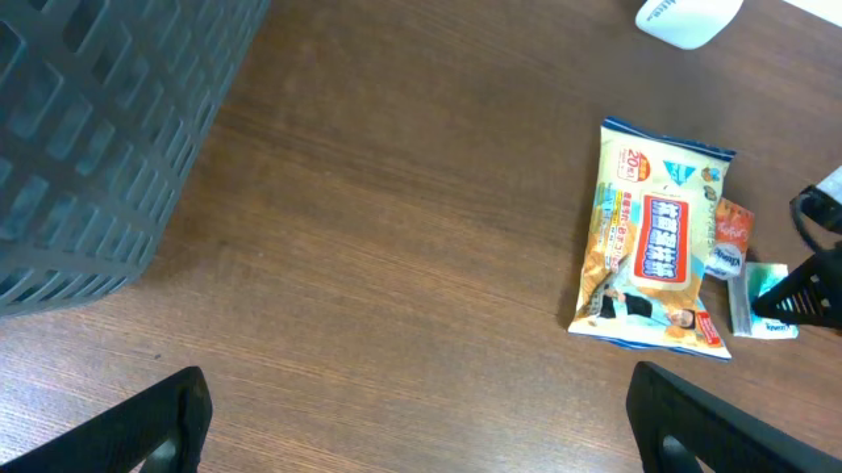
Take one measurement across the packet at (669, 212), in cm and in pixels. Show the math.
Physical span: about 20.7 cm
Endpoints: (648, 346), (682, 139)
Apparent span = sqrt((682 - 648)^2 + (346 - 139)^2) = 210 px
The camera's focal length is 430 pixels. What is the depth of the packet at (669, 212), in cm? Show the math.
Distance from the camera = focal length * physical span / apparent span = 430 * 20.7 / 210 = 42.4 cm
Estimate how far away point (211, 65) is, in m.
0.287
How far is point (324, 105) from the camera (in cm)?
39.3
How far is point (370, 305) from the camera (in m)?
0.366
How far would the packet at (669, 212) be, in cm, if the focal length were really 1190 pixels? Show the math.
Distance from the camera = focal length * physical span / apparent span = 1190 * 20.7 / 210 = 117.3 cm
